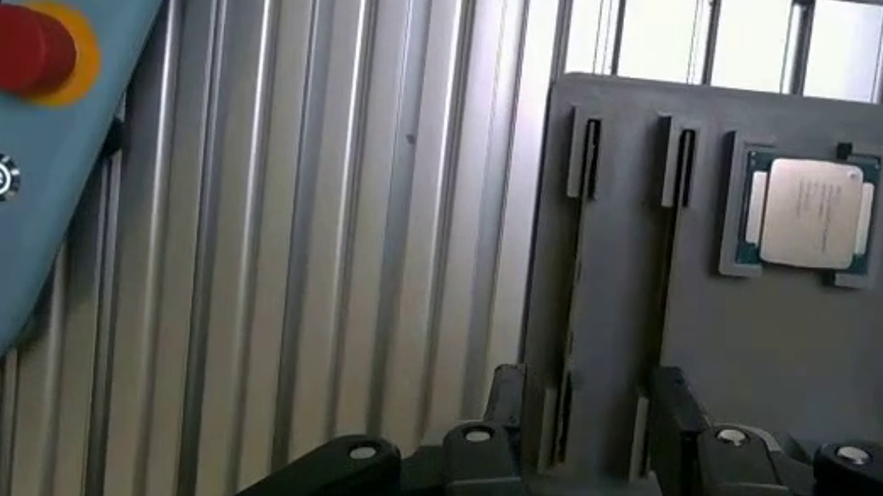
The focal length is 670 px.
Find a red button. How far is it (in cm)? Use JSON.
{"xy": [33, 43], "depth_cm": 21.7}
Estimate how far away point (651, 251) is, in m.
0.277
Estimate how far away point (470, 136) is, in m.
0.281
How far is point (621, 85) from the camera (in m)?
0.273
